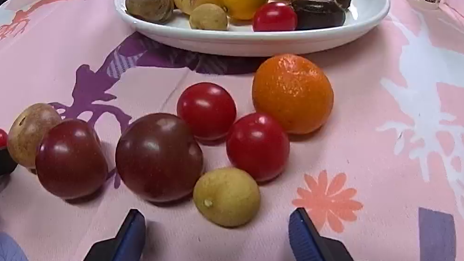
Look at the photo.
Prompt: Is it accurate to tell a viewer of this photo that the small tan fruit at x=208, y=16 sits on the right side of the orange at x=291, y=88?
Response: No.

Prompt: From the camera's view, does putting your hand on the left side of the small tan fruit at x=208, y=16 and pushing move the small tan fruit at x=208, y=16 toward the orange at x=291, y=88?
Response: Yes.

